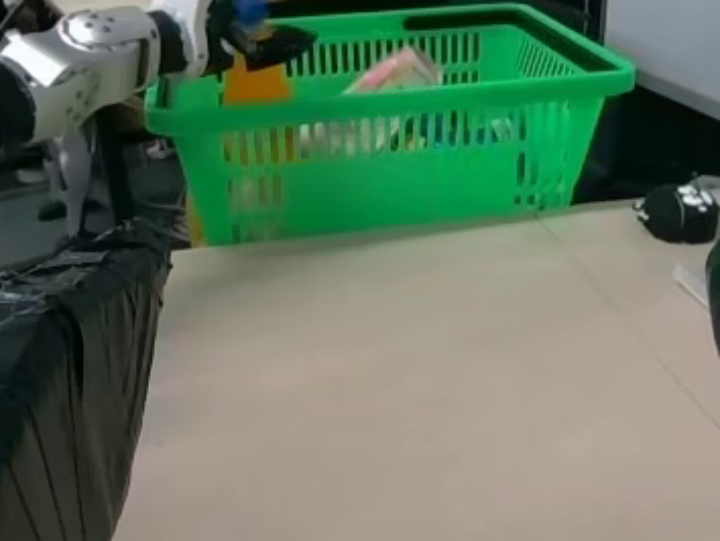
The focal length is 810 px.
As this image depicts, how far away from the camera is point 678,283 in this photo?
1.879 ft

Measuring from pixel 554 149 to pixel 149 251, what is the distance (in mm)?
612

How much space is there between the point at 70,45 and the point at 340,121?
8.26 inches

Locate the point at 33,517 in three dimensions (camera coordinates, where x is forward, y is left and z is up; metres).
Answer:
(0.065, 0.026, -0.019)

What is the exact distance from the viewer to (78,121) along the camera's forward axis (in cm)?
50.2

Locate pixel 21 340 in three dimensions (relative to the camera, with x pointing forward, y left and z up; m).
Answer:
(0.069, 0.029, -0.006)

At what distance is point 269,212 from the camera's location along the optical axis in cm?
66.4

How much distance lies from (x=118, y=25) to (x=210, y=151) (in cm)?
13.1

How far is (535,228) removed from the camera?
667mm

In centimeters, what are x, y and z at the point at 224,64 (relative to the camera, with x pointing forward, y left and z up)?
(60.9, 10.4, 15.9)

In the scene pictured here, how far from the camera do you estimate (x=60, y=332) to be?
0.07 metres

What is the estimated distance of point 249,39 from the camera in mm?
602

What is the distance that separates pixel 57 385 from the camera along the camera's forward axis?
0.07 meters

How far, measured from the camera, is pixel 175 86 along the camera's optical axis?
0.64m

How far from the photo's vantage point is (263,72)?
65.0cm
